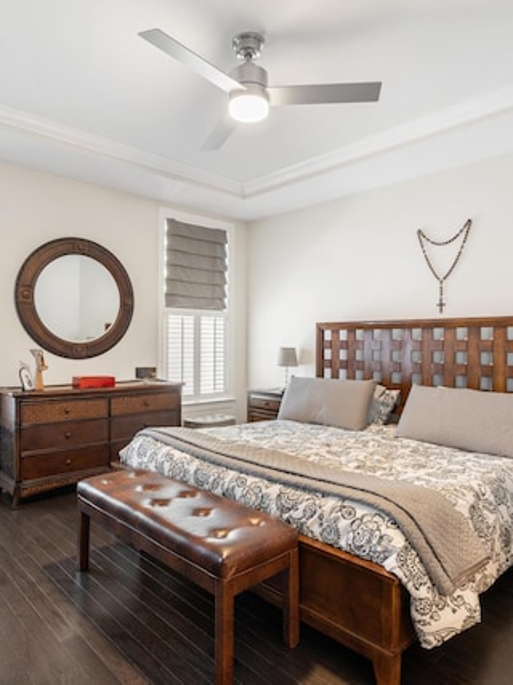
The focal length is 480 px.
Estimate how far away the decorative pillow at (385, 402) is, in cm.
393.9
